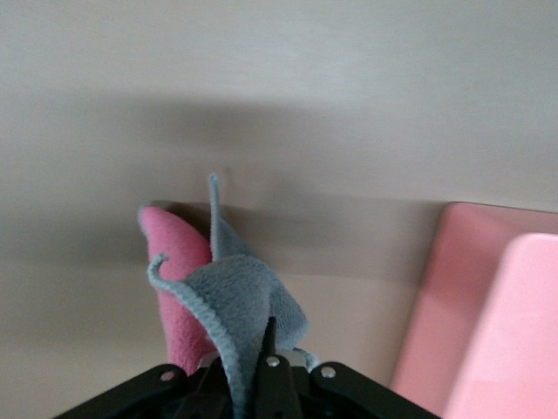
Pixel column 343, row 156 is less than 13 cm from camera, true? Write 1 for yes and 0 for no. 0
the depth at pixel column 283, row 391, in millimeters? 95 mm
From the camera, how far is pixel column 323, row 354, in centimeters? 36.2 cm
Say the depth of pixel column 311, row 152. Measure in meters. 0.293 m
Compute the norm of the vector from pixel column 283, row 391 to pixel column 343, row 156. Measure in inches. 9.0 in
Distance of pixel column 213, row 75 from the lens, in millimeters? 272 mm
